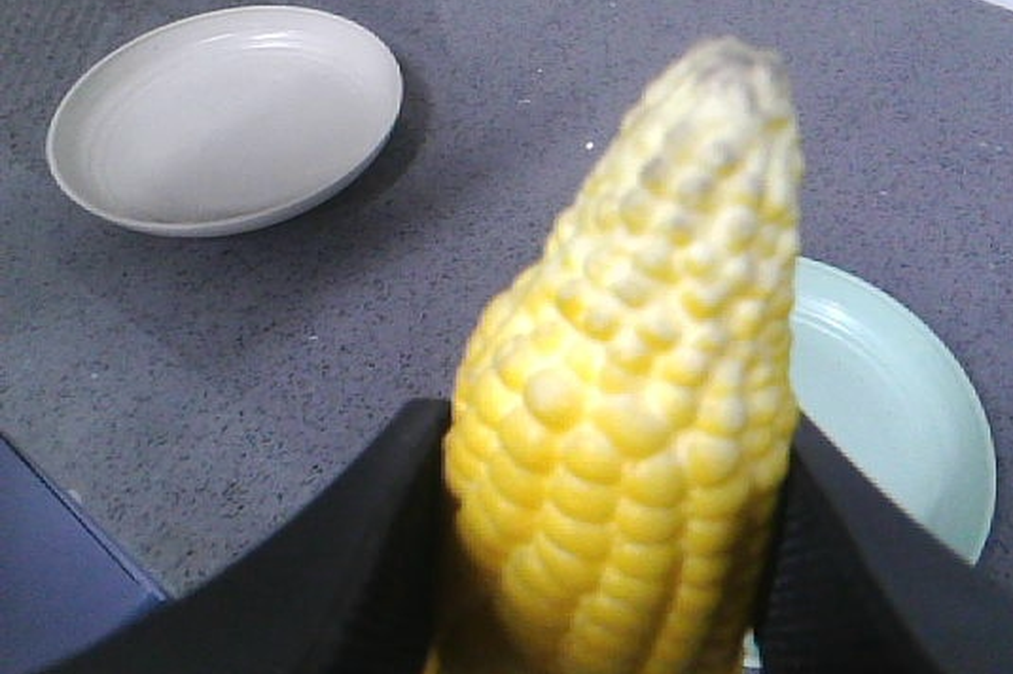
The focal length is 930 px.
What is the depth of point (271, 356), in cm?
46.2
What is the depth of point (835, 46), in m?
0.625
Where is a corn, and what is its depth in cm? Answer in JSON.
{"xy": [620, 436], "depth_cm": 9.1}
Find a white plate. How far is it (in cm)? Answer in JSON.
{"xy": [220, 124], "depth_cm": 57.1}
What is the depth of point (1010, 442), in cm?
42.5
